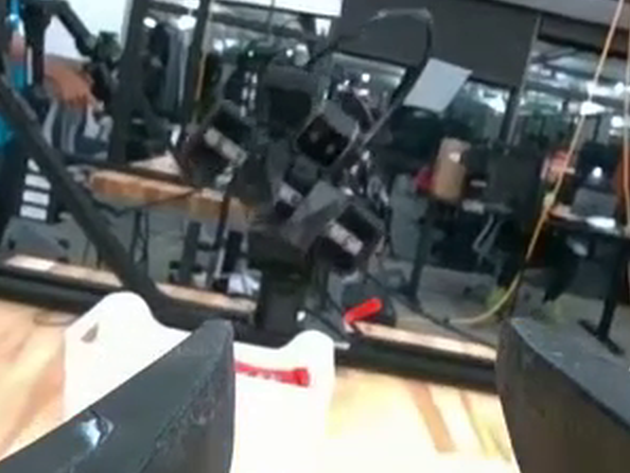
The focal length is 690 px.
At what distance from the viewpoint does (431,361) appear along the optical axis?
80.6 centimetres

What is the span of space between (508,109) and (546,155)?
538 mm

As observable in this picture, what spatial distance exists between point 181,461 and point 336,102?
571 mm

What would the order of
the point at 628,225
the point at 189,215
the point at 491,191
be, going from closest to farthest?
the point at 189,215 < the point at 491,191 < the point at 628,225

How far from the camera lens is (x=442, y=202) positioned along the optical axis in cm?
398.2

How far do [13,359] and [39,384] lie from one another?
0.192 ft

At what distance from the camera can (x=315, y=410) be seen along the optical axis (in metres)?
0.479

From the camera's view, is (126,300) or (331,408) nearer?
(126,300)

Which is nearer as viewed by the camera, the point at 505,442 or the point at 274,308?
the point at 505,442

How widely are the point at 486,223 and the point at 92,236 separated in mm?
3649

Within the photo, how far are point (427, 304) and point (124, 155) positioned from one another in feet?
8.117

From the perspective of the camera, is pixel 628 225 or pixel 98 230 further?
pixel 628 225

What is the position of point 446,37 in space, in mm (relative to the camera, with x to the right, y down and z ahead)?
(828, -1252, 4343)

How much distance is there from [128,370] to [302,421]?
0.124 metres

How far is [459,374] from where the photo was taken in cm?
78.3

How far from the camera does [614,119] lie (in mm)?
4427

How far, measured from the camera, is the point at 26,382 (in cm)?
57.6

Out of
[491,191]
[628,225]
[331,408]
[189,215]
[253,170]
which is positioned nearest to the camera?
[253,170]

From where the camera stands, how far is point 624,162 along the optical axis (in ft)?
14.623

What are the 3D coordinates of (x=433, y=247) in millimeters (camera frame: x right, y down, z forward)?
(723, 63, 4210)

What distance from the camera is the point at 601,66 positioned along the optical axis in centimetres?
435.0

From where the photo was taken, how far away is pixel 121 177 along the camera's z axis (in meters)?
1.883

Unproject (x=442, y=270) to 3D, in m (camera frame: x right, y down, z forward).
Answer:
(0.781, 0.206, 4.240)
